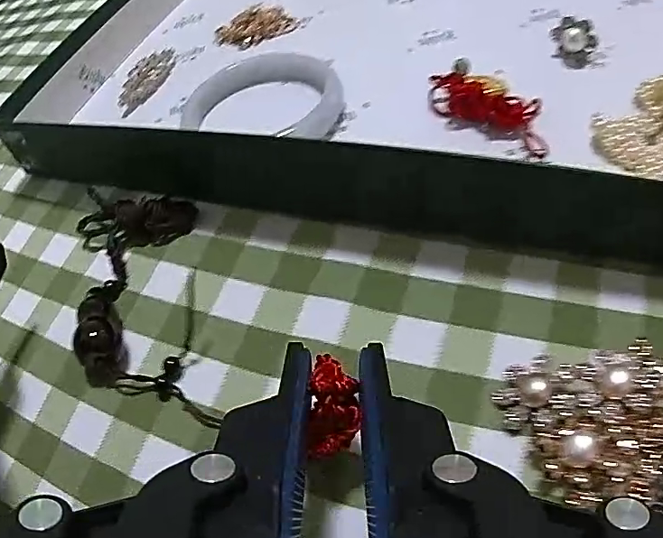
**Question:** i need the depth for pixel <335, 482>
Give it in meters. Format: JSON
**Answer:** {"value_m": 0.136}

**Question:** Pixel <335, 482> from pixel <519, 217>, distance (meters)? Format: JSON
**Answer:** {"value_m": 0.091}

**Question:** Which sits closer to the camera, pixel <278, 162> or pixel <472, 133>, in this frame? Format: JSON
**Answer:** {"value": "pixel <278, 162>"}

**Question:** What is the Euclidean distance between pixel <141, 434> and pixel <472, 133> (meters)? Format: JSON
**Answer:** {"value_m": 0.155}

